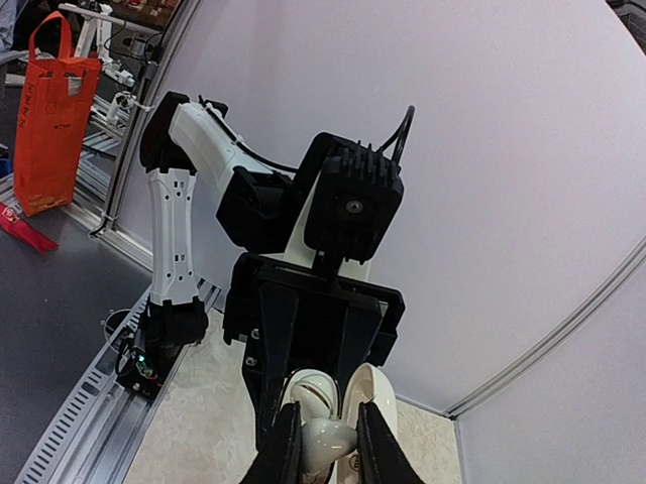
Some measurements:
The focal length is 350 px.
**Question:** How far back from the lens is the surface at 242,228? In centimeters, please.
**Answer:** roughly 29.7 centimeters

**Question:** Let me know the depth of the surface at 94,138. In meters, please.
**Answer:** roughly 0.844 meters

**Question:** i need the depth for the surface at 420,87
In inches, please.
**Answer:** roughly 19.2 inches

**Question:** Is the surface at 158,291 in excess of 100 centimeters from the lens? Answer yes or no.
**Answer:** no

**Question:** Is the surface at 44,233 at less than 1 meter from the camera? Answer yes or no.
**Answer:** yes

